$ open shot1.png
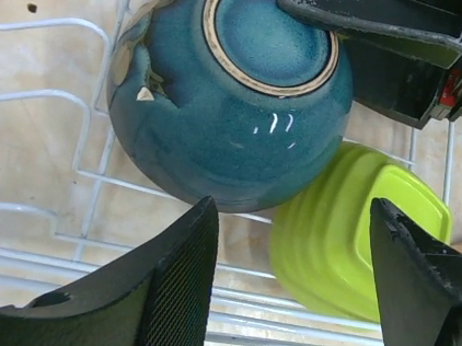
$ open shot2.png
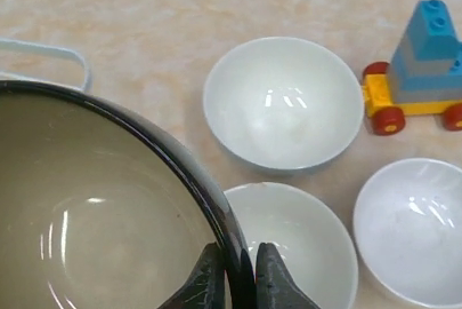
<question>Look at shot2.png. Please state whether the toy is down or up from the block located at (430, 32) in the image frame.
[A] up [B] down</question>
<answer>B</answer>
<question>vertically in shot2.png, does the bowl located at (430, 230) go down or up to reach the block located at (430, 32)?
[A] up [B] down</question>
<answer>A</answer>
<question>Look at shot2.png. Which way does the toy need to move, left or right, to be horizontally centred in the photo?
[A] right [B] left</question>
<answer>B</answer>
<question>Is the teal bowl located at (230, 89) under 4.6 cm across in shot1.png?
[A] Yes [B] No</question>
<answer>B</answer>
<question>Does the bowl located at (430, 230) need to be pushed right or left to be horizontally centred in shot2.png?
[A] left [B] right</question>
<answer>A</answer>
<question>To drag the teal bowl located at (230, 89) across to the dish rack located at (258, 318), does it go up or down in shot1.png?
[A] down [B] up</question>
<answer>A</answer>
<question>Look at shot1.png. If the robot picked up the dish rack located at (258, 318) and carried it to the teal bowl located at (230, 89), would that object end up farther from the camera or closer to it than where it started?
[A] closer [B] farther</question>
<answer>A</answer>
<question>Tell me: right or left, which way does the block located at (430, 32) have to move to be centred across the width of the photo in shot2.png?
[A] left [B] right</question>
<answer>A</answer>
